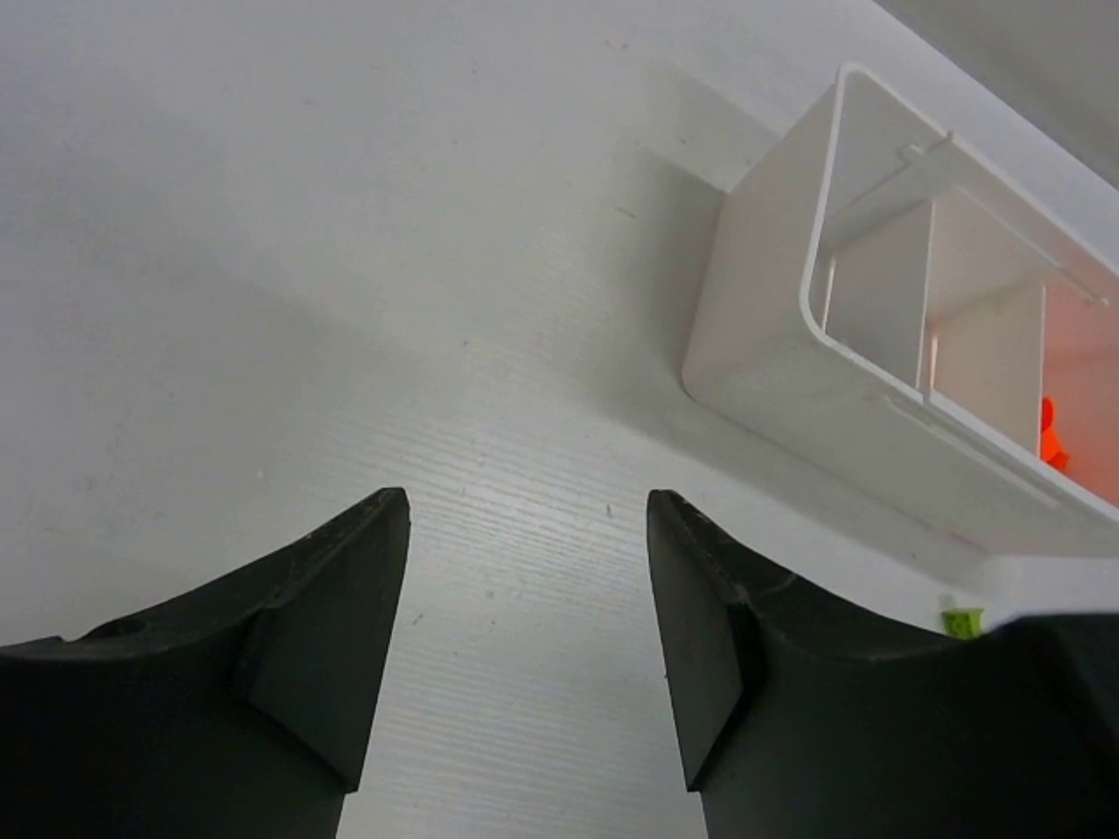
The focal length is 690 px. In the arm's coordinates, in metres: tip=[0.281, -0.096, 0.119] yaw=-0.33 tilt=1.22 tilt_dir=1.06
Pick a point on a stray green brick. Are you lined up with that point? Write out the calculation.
Stray green brick: at (962, 621)
Spot straight below the gripper: (409, 559)
Error right in the image ~ 0.297 m
Error up in the image ~ -0.023 m
Image right, in the arm's axes = (cos(yaw), sin(yaw)) = (cos(-0.33), sin(-0.33)) = (0.946, -0.324)
Image up, in the arm's axes = (-sin(yaw), cos(yaw)) = (0.324, 0.946)
Move = error right * image right + error up * image up = 0.297 * (0.946, -0.324) + (-0.023) * (0.324, 0.946) = (0.274, -0.118) m
Target = tip + move = (0.281, -0.096) + (0.274, -0.118) = (0.555, -0.214) m
Distance to move = sqrt(0.274**2 + (-0.118)**2) = 0.298 m
Lined up (within 0.02 m)? 0.298 >= 0.02, so no
